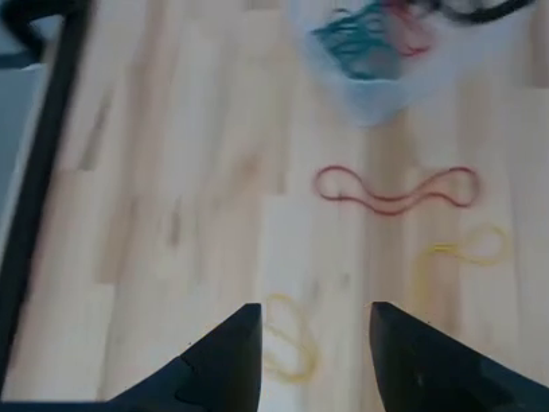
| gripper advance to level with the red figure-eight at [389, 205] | 279 millimetres |
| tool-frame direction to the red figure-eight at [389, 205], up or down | Down |
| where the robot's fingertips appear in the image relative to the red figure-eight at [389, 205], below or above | Below |
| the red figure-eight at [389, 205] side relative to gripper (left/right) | Right |
